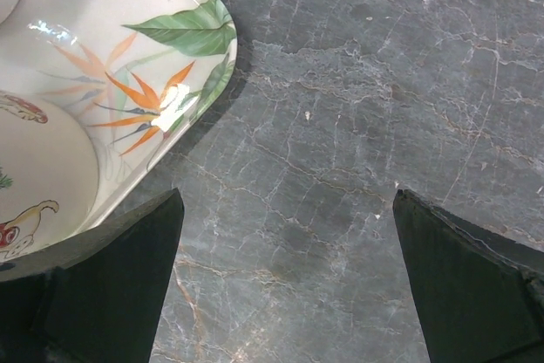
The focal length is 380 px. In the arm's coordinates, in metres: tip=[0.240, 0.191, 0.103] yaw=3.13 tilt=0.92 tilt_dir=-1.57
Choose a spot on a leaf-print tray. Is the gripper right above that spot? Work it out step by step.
Leaf-print tray: at (114, 40)
Where the gripper would land: (291, 185)
Error right in the picture: about -0.115 m
Error up in the picture: about 0.094 m
Picture right, in the arm's axes = (cos(yaw), sin(yaw)) = (cos(3.13), sin(3.13)) = (-1.000, 0.012)
Picture up, in the arm's axes = (-sin(yaw), cos(yaw)) = (-0.012, -1.000)
Move = error right * picture right + error up * picture up = -0.115 * (-1.000, 0.012) + 0.094 * (-0.012, -1.000) = (0.114, -0.095) m
New position = tip + move = (0.240, 0.191) + (0.114, -0.095) = (0.354, 0.096) m
Length of the move = sqrt(0.114^2 + (-0.095)^2) = 0.148 m
Lined up (within 0.02 m)? 0.148 >= 0.02, so no
